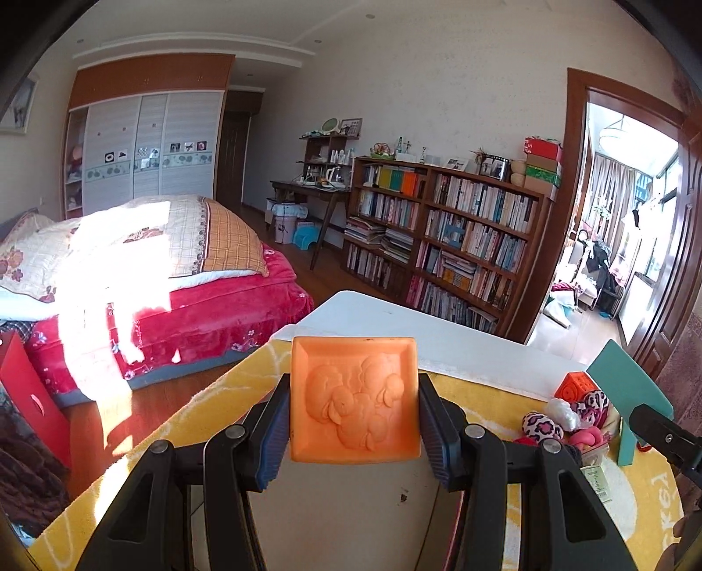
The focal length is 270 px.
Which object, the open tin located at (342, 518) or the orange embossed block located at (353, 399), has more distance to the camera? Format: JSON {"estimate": "open tin"}
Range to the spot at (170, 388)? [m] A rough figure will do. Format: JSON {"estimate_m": 0.99}
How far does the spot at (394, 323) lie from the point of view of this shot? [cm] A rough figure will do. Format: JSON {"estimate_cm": 51}
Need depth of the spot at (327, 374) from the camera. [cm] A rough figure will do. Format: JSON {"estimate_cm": 10}
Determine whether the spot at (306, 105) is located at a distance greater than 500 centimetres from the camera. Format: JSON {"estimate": false}
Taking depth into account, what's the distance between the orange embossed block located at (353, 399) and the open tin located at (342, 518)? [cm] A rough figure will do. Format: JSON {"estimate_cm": 16}
